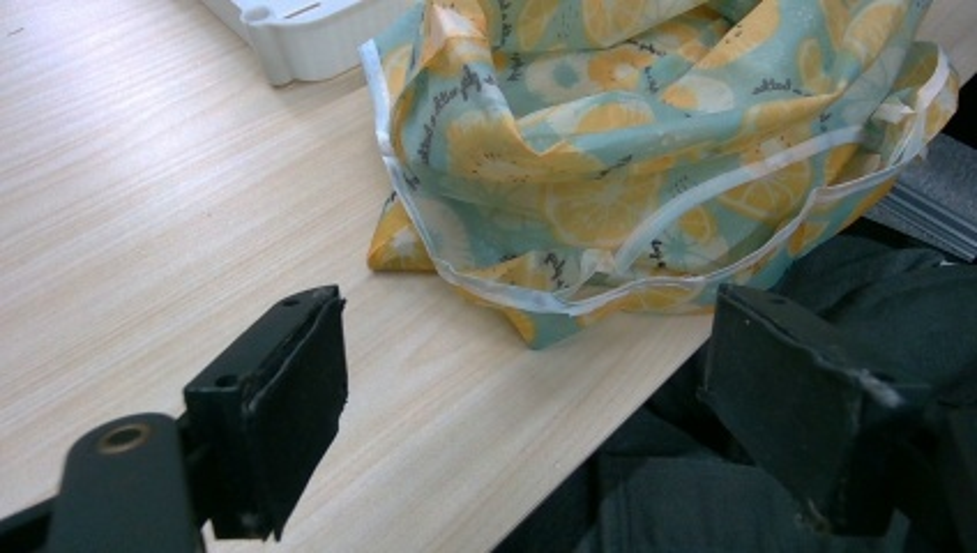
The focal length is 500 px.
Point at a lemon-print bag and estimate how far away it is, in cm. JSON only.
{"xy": [644, 148], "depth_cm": 13.5}
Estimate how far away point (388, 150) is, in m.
0.210
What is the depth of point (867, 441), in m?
0.063
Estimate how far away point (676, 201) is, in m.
0.192
